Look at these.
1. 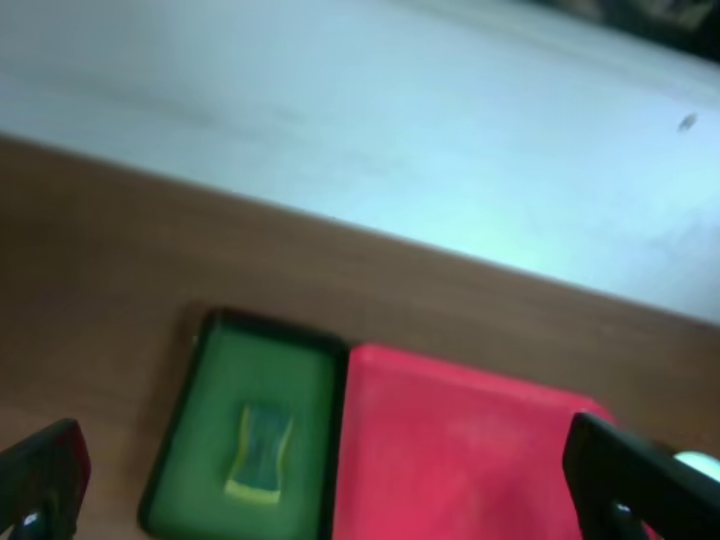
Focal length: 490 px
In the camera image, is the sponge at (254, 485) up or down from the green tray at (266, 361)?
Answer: Down.
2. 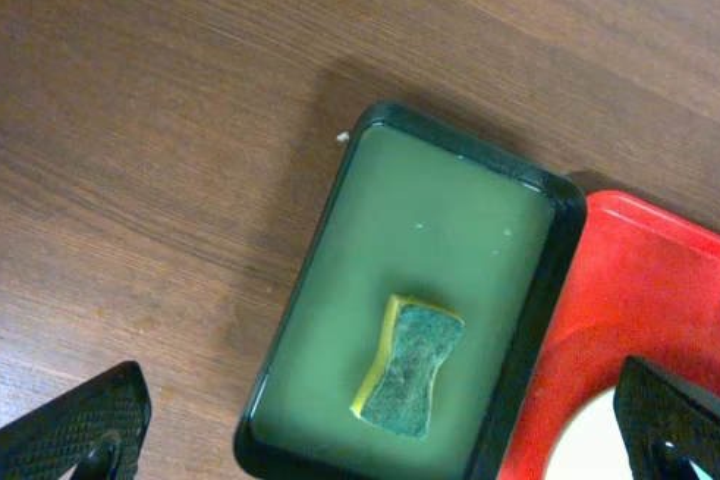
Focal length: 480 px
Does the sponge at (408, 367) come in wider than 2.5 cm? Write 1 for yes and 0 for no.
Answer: 1
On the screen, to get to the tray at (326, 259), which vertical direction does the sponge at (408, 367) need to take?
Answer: Up.
